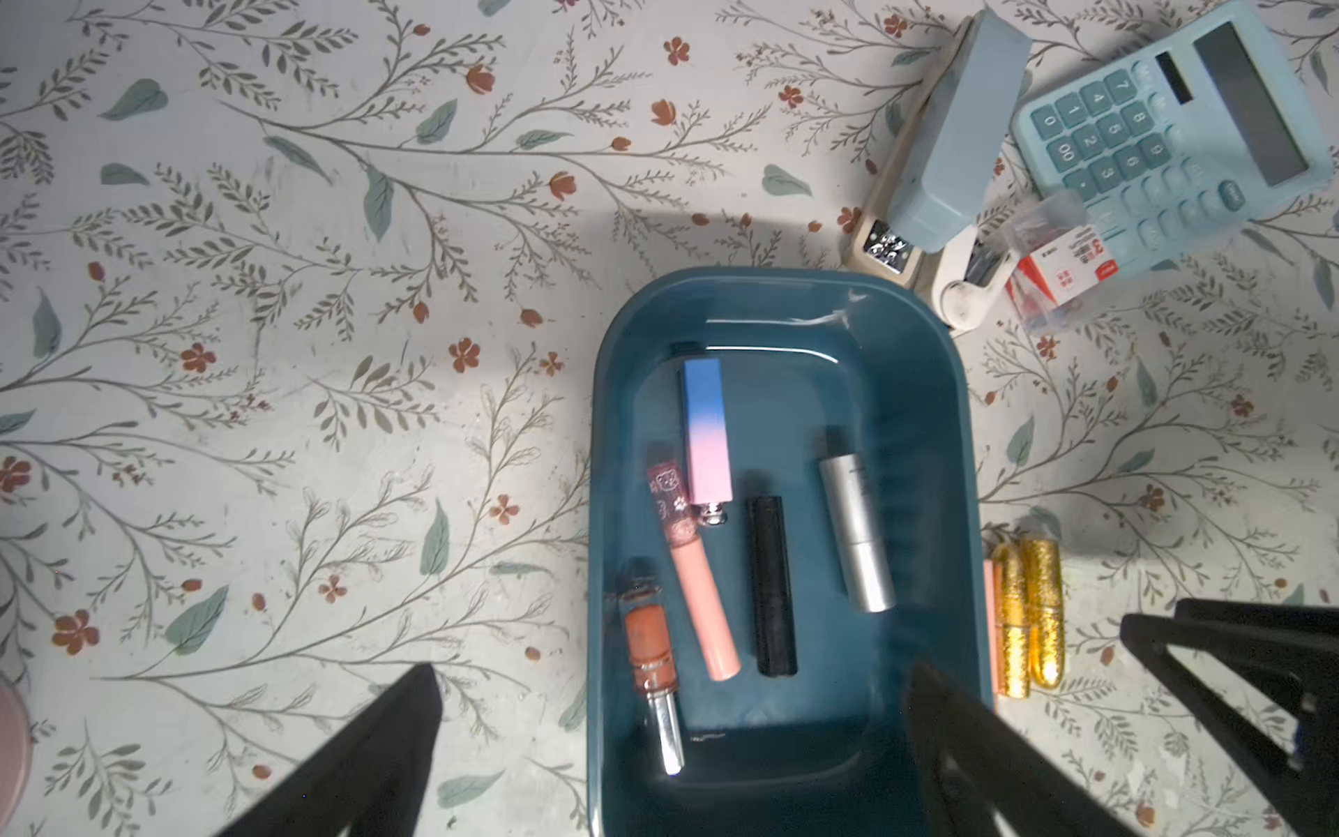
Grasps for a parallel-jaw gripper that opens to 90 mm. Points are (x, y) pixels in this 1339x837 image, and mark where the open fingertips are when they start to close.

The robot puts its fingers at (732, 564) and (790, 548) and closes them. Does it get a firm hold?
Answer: Yes

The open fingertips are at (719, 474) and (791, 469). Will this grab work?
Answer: No

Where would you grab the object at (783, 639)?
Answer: [[727, 582], [801, 574]]

